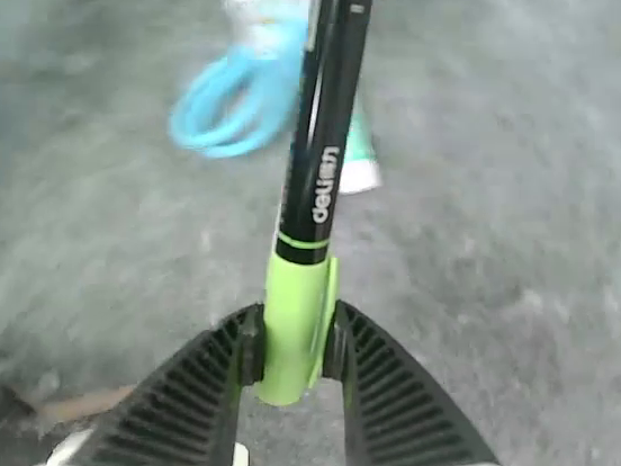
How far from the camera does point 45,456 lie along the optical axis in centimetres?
24.8

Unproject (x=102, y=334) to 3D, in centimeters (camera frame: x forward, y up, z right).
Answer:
(24.5, -4.9, -9.9)

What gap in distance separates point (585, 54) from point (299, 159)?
0.699 feet

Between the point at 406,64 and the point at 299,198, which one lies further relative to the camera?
the point at 406,64

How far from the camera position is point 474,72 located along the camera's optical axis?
9.71 inches

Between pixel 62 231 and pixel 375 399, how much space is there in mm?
192

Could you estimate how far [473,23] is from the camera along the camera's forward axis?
24.4 cm

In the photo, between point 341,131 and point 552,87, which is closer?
point 341,131

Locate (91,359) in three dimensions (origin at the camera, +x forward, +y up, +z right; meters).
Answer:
(0.246, -0.061, -0.105)

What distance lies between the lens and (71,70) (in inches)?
9.08

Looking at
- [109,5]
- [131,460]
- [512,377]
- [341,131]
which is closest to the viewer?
[131,460]

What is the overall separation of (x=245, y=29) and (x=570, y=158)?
0.566 ft

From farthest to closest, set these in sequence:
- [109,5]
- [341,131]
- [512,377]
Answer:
[512,377] → [109,5] → [341,131]

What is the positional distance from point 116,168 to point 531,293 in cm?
21.5

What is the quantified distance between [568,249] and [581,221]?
16 mm

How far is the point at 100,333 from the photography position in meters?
0.245

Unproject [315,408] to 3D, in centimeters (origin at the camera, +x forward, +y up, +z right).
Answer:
(25.6, -8.9, 0.3)

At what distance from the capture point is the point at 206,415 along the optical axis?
94 millimetres

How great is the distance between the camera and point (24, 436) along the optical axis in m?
0.245

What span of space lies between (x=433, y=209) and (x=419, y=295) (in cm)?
4.4

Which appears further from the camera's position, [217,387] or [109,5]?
[109,5]

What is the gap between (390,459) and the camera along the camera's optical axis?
0.084 metres

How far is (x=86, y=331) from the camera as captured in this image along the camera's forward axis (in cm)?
24.5
